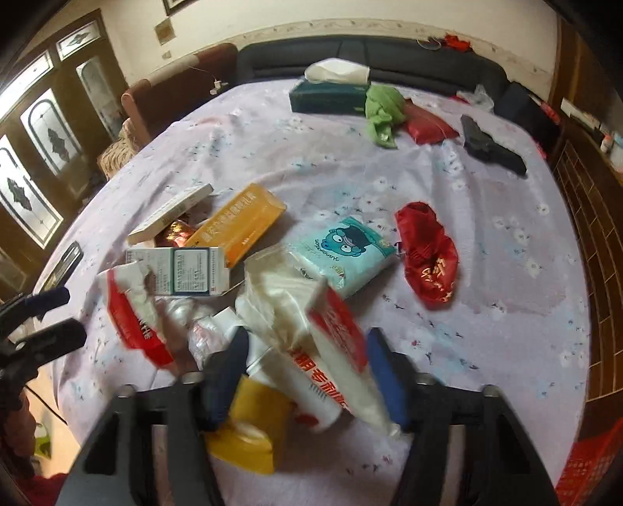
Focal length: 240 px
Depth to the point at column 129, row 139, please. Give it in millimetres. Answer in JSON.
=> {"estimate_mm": 1167}
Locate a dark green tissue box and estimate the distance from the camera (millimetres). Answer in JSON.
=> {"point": [327, 97], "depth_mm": 335}
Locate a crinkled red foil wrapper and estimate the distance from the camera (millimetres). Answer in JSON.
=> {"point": [428, 257], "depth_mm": 172}
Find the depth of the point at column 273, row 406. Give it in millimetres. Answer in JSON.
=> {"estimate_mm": 109}
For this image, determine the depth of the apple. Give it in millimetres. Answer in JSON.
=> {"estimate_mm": null}
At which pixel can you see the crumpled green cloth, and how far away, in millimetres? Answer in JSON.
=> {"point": [384, 107], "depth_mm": 287}
